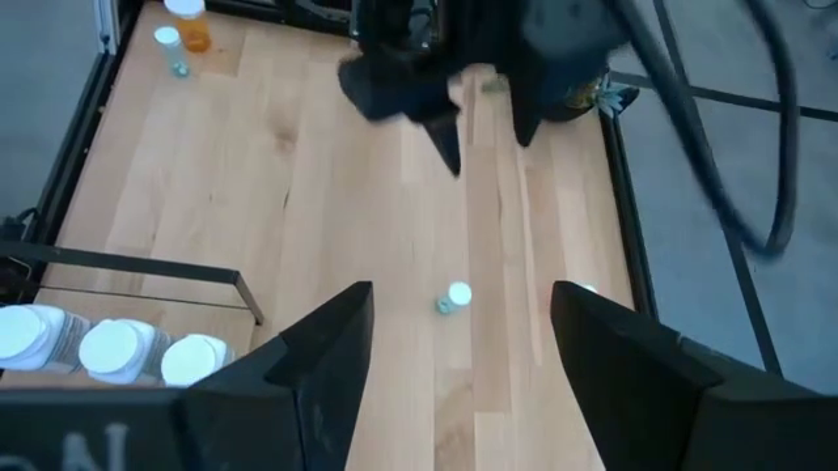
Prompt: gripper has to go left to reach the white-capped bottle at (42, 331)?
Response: Yep.

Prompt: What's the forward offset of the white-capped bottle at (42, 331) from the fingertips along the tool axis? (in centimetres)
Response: 17.7 cm.

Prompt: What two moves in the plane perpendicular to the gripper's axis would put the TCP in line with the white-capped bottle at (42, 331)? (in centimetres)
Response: Left by 29.5 cm and down by 12.7 cm.

